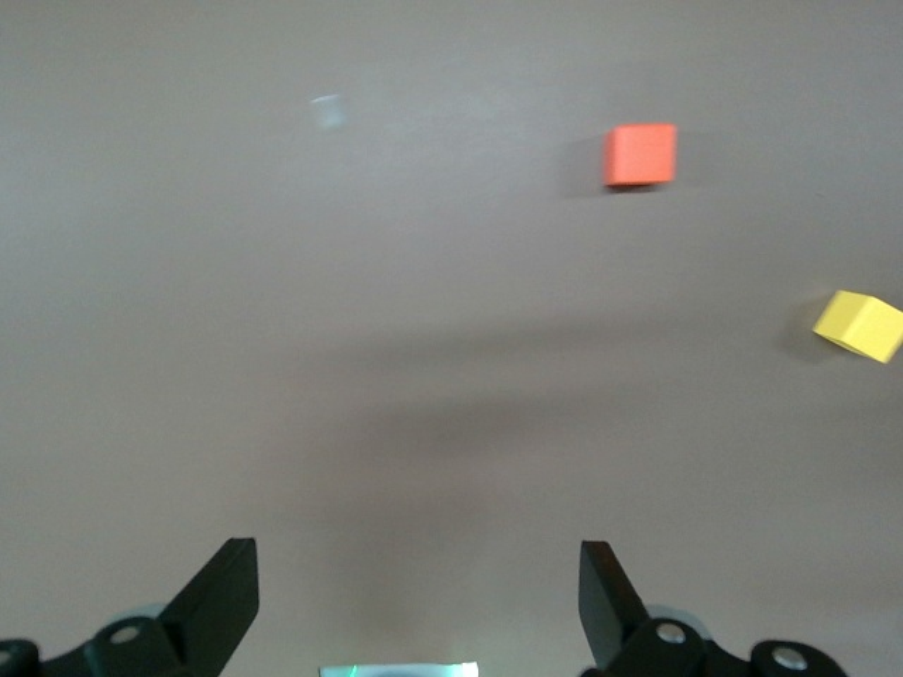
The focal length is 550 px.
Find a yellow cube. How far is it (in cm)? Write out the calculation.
Location: (859, 325)
Endpoints: (849, 352), (876, 298)
Apparent span = sqrt((876 - 849)**2 + (352 - 298)**2) = 60 px
Actual span ~ 5.6 cm
Distance = focal length * actual span / apparent span = 550 * 5.6 / 60 = 51.3 cm
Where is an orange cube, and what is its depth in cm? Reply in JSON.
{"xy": [639, 153], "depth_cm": 48.3}
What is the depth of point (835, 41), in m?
0.496
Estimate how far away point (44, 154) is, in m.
0.536
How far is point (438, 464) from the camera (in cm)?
60.5
